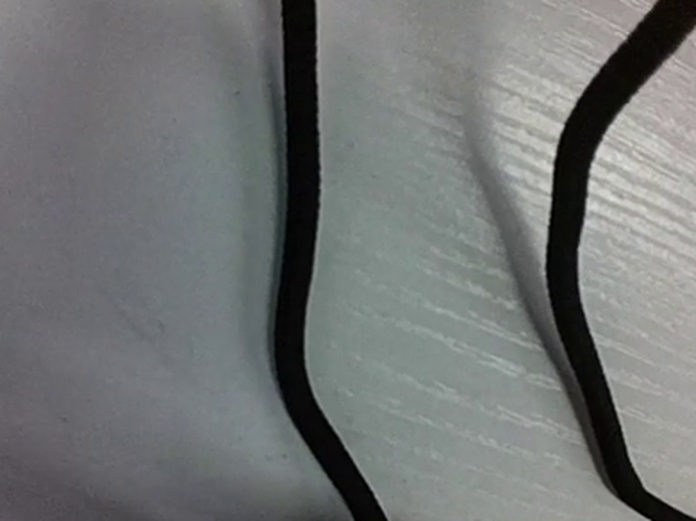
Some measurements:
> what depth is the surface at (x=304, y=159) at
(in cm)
It's roughly 7.7 cm from the lens.
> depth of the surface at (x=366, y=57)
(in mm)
Looks like 76 mm.
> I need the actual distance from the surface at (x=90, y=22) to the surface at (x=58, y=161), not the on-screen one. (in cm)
2.0 cm or so.
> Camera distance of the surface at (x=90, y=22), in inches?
2.9 in from the camera.
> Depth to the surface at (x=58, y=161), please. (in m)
About 0.078 m.
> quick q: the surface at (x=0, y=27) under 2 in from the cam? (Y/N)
N
